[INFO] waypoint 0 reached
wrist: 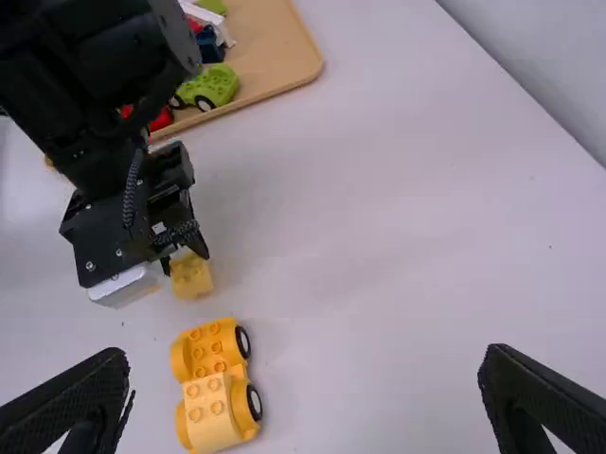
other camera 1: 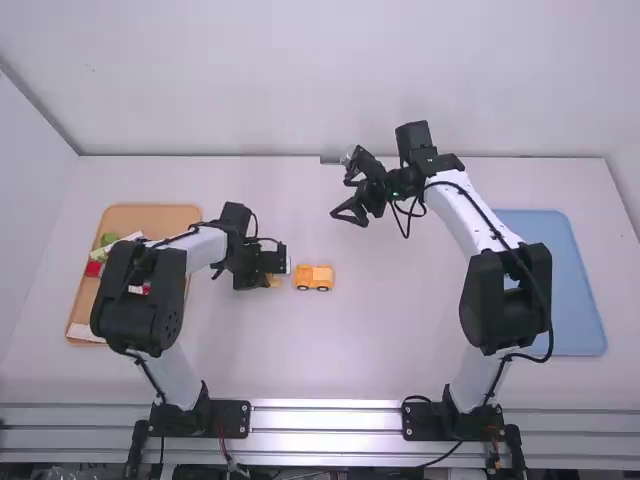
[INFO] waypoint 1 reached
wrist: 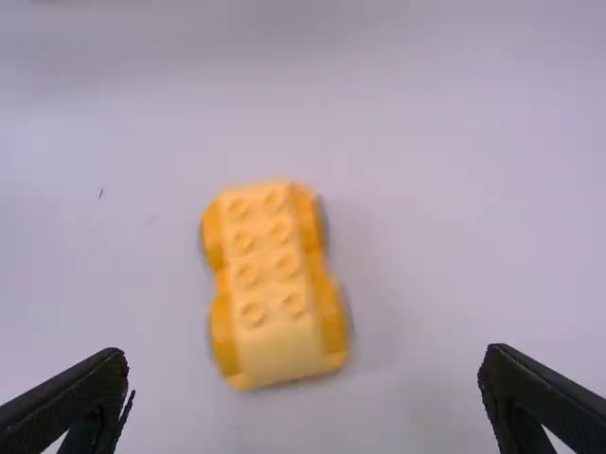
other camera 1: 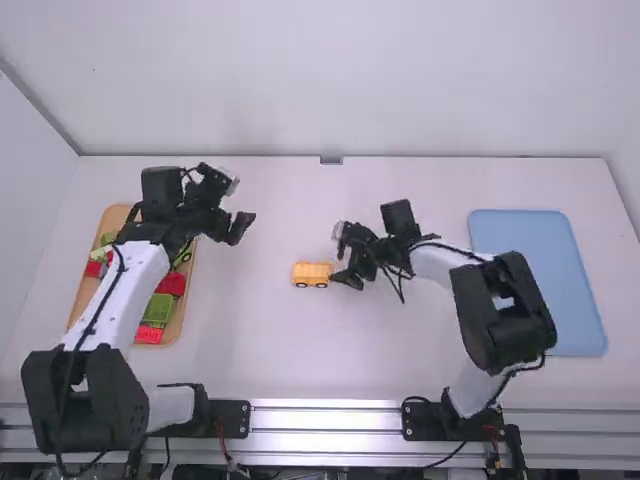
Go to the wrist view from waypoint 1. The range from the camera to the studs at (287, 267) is 14 centimeters.
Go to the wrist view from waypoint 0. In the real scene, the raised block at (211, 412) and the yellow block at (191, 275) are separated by 12 centimeters, point to point.
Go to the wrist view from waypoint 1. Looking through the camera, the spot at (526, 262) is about 18 centimeters away.
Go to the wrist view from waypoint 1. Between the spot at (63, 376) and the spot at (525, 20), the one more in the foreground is the spot at (63, 376).
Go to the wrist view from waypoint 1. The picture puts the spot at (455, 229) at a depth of 19 centimeters.
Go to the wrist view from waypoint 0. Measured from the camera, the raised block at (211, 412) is 26 centimeters away.
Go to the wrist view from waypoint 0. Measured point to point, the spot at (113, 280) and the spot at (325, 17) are 48 centimeters apart.
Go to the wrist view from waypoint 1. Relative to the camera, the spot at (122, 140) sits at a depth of 23 centimeters.
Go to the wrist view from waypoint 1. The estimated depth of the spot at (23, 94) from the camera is 25 centimeters.
